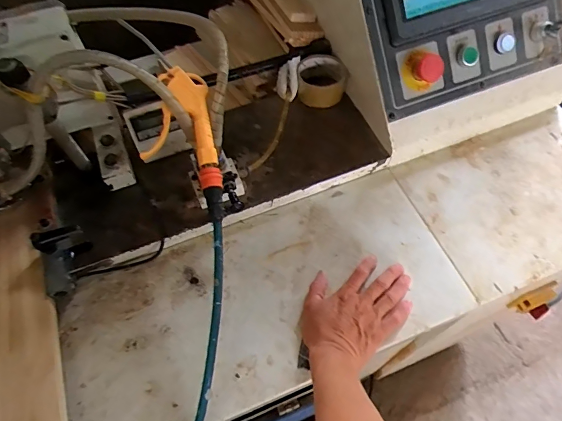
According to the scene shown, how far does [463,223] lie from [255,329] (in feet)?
1.094

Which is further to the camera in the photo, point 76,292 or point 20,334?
point 76,292

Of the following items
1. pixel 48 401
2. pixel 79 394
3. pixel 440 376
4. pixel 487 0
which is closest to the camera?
pixel 48 401

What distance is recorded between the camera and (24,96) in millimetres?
429

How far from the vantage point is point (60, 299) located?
1.656ft

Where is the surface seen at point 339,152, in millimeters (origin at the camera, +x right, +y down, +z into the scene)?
(90, -89, 598)

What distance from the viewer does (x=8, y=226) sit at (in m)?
0.526

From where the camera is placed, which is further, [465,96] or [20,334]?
[465,96]

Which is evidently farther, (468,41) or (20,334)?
(468,41)

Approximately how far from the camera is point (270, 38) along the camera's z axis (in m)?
0.730

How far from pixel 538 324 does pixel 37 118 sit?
137.6 centimetres

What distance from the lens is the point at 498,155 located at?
63.5cm

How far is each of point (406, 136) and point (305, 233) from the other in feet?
0.698

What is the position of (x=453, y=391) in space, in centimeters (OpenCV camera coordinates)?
(51.1, 53.9, 116.3)

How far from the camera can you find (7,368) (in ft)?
1.454

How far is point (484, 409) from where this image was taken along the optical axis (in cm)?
114.5

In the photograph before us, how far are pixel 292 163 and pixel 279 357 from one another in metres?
0.273

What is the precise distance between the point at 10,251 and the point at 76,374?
0.588 feet

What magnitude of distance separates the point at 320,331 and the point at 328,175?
23.2 cm

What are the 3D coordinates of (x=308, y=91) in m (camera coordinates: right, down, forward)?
(0.045, -0.197, 0.651)

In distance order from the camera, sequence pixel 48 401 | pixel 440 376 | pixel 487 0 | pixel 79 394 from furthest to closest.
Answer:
1. pixel 440 376
2. pixel 487 0
3. pixel 79 394
4. pixel 48 401

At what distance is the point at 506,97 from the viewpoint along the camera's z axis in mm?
630

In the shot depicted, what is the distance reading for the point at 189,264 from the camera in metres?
0.553
